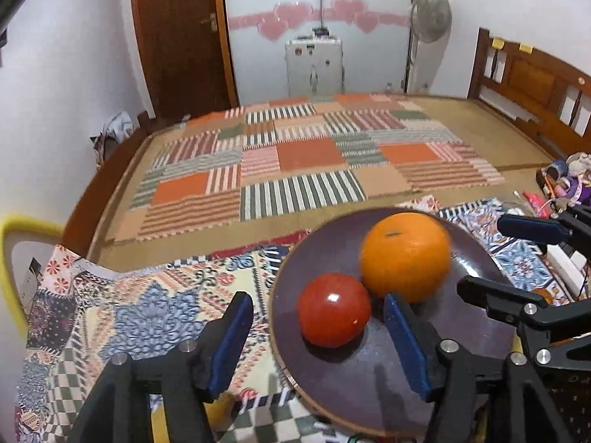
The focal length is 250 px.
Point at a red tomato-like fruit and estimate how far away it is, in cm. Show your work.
Location: (334, 306)
Opposite edges: (298, 316), (369, 303)
Apparent size = √((369 - 298)² + (316 - 303)²) = 72 px
Physical size ≈ 4.5 cm
Distance from the camera = focal length × physical size / apparent size = 250 × 4.5 / 72 = 15.6 cm
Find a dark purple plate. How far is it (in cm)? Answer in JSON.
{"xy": [356, 384], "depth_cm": 14.4}
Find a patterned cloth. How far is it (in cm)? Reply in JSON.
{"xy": [286, 156], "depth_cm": 71.6}
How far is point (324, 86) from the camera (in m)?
1.47
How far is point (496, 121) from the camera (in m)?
1.03
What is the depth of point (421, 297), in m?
0.17
